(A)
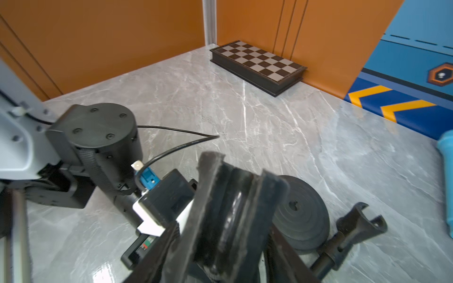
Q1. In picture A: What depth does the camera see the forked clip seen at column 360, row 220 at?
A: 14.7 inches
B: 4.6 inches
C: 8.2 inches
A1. C

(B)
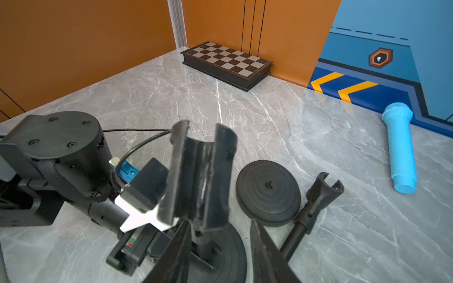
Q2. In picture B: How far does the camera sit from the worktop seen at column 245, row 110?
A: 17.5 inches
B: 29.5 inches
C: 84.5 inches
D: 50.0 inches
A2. A

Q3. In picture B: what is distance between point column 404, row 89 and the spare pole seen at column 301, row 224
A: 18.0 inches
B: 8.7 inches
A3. A

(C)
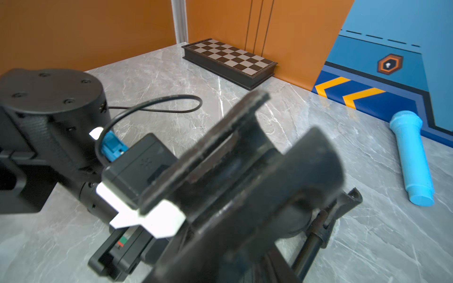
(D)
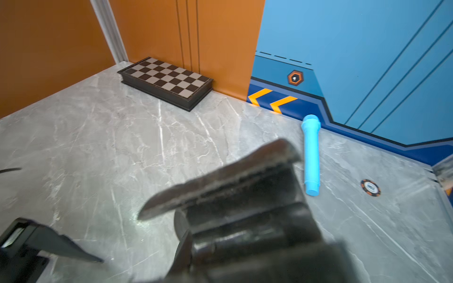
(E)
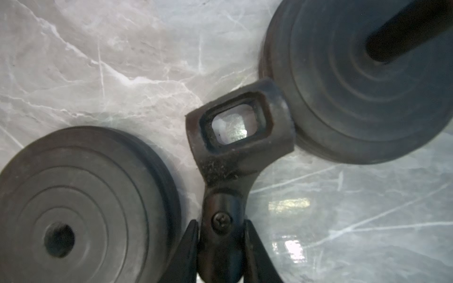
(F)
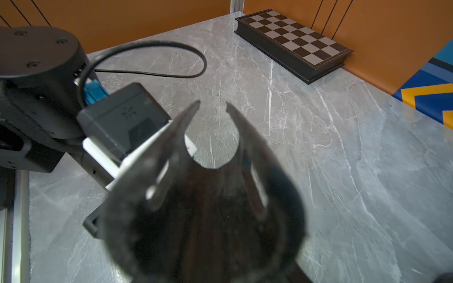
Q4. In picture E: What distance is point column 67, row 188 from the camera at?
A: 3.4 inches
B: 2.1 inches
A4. A

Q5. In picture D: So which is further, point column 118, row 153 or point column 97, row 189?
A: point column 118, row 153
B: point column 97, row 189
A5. A

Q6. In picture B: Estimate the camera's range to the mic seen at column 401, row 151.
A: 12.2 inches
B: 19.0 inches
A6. A

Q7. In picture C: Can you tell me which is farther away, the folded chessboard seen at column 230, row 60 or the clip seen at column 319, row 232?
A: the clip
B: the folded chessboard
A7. B

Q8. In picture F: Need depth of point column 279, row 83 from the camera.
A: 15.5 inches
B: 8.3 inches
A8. A

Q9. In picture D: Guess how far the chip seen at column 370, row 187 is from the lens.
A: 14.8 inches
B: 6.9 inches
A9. A

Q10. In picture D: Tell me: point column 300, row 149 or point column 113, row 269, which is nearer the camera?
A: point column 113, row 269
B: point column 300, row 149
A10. A

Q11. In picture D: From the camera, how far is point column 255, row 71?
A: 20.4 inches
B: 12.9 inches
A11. A

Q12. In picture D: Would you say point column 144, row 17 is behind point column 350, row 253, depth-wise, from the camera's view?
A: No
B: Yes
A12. B

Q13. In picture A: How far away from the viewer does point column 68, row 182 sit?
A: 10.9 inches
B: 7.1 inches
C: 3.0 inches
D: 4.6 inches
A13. B

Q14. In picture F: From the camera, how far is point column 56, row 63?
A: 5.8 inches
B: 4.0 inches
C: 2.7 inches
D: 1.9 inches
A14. B

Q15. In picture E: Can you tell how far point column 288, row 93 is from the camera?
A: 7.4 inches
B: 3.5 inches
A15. B

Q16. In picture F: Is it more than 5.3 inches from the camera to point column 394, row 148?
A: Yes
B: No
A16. A

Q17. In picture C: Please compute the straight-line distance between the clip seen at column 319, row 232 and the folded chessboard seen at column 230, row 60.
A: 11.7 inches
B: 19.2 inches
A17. B

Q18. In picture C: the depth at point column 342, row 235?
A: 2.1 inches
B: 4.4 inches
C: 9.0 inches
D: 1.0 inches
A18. C

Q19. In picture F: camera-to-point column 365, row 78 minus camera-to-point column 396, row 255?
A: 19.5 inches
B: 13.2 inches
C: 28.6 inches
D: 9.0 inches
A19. D

